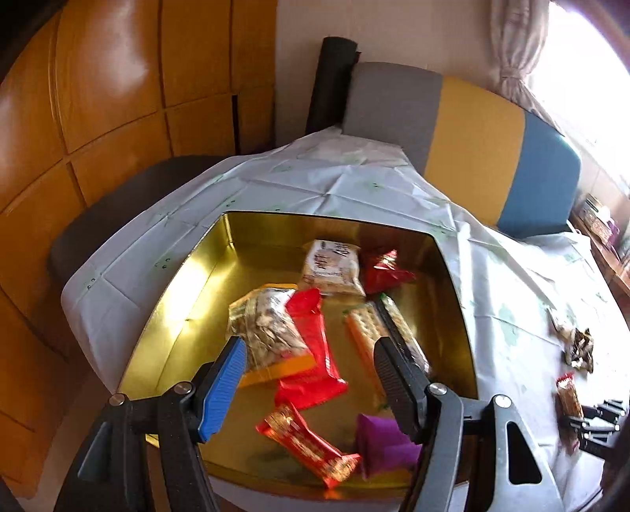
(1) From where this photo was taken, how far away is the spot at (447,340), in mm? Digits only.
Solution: 209
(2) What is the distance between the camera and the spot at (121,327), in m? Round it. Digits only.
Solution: 0.23
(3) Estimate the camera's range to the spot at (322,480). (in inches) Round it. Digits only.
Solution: 5
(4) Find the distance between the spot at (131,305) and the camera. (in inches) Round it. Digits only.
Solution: 10
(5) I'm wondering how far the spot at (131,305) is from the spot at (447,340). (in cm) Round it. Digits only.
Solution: 37
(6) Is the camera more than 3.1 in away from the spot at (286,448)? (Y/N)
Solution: Y.
